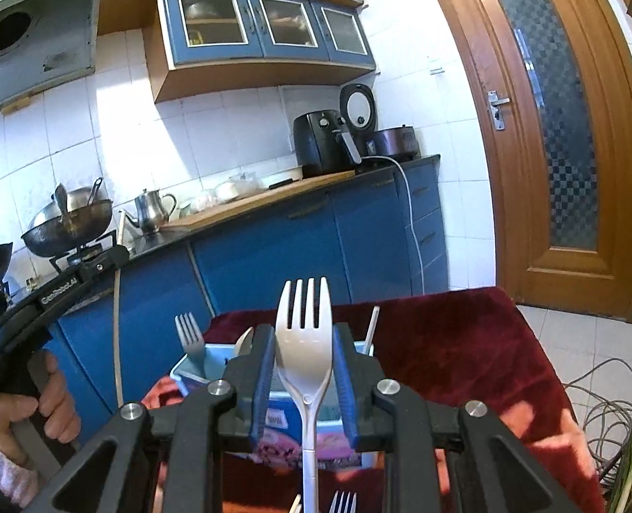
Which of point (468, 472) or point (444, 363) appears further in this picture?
point (444, 363)

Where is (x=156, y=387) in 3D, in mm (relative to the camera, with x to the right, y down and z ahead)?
(-260, 217, 398)

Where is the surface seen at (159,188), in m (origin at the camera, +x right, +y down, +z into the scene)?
(-0.621, -0.274, 1.031)

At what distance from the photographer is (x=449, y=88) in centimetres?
113.6

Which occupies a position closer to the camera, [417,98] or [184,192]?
[184,192]

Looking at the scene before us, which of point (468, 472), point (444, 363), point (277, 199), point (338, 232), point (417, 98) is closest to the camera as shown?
point (468, 472)

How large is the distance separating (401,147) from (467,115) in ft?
1.23

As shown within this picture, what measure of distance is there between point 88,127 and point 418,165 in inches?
56.08

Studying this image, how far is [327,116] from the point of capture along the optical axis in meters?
1.13

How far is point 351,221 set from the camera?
1.00 meters

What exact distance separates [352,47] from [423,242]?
41.62 inches

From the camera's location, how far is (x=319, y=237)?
0.92 m

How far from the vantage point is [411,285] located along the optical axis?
4.263ft

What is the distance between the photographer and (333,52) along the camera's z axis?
1141 millimetres

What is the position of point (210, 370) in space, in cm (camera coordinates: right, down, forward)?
(-11.7, 12.8, 29.7)

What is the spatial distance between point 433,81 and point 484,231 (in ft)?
2.57

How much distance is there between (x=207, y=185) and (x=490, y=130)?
127.9 centimetres

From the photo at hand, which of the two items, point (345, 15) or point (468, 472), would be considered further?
point (345, 15)

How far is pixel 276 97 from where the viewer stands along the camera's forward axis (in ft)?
4.34

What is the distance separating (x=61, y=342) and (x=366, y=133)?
145.9cm

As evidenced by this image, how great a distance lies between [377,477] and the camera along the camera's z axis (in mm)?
209

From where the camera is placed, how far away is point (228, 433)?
0.07m

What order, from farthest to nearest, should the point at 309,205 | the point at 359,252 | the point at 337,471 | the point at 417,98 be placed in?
the point at 417,98 > the point at 359,252 > the point at 309,205 > the point at 337,471
